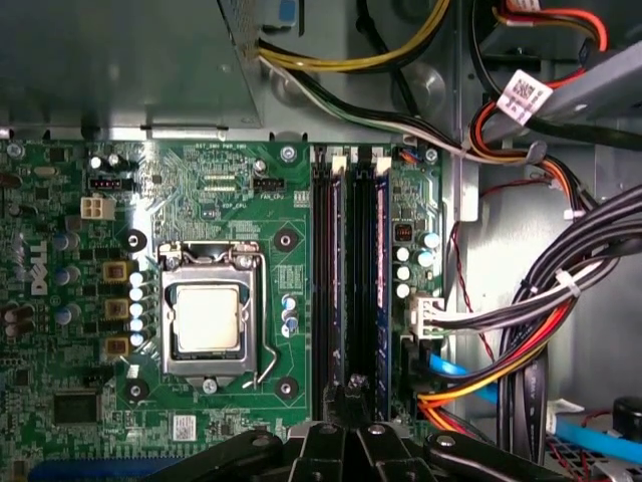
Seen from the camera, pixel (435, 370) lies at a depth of 17 centimetres.
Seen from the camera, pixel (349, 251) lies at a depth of 20 centimetres.
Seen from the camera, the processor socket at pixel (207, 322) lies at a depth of 19 centimetres.
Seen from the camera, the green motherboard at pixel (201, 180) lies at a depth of 20 centimetres.
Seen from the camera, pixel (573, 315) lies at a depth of 23 centimetres.
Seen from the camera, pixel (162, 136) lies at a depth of 20 centimetres.
